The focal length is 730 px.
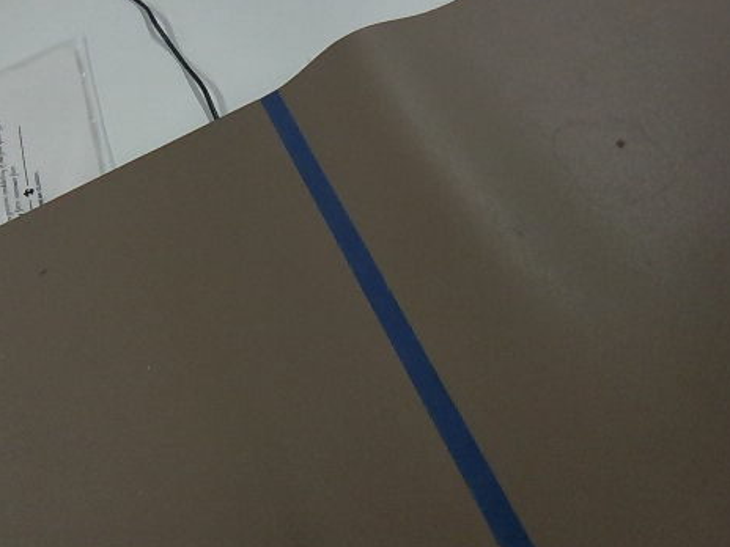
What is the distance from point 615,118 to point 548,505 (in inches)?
6.58

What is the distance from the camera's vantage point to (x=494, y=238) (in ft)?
1.000

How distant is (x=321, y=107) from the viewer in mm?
352

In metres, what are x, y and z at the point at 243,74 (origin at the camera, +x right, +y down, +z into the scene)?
(-0.087, -0.142, 0.518)

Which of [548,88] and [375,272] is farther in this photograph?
[548,88]

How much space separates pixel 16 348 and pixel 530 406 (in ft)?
0.733

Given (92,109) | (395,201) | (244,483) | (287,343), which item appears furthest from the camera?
(92,109)

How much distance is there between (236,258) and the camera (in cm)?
32.3

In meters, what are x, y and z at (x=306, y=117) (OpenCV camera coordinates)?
(-0.029, -0.076, 0.352)

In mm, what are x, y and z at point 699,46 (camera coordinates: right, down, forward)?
(148, -101, 331)

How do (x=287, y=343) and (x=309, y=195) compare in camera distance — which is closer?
(x=287, y=343)

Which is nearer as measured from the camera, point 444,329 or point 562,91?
point 444,329

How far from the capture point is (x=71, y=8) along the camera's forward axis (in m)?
0.587

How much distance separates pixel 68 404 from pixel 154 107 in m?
0.277

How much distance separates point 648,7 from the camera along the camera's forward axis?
34.6 cm

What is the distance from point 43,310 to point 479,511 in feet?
0.690

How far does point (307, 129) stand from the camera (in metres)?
0.348

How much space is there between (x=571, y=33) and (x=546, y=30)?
0.012 metres

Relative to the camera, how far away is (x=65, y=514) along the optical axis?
28.3 cm

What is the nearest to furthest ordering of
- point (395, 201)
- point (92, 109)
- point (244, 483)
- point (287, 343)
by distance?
point (244, 483), point (287, 343), point (395, 201), point (92, 109)

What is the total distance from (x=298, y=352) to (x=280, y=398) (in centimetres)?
2.0

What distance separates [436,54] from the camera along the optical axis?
35.6 centimetres

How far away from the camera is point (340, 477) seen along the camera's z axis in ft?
0.889
